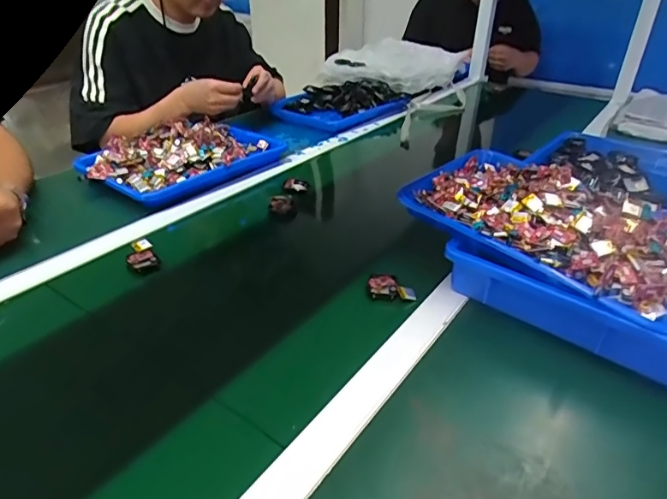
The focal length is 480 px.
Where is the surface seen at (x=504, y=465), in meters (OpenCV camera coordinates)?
(0.142, 0.179, 0.403)

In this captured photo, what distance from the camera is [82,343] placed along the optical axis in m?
0.576

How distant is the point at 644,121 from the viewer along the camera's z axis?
1.123m

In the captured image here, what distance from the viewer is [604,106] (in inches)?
56.31

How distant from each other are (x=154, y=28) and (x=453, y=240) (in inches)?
37.19

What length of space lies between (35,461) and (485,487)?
1.570 feet

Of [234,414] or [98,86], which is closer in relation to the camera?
[234,414]

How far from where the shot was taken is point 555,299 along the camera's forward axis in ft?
1.653

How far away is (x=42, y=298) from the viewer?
585 mm

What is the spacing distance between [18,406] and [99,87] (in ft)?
2.515

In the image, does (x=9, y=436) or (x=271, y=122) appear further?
(x=271, y=122)

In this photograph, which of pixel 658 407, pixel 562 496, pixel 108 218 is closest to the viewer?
pixel 562 496

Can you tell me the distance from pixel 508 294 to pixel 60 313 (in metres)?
0.522

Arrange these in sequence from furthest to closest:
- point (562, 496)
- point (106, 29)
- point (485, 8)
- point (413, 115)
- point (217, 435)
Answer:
point (485, 8) → point (413, 115) → point (106, 29) → point (217, 435) → point (562, 496)

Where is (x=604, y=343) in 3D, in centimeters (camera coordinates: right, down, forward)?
(27.7, 9.7, 49.7)

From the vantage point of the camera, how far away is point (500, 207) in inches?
22.97

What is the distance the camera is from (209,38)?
1234mm

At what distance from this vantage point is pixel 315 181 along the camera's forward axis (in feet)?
7.486

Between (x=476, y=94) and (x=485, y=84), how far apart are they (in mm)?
98

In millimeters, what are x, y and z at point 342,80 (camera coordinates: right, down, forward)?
(27, -492, 1406)

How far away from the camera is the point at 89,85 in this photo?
3.499 feet

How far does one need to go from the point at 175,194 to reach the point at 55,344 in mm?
305

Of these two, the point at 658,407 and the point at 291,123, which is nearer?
the point at 658,407
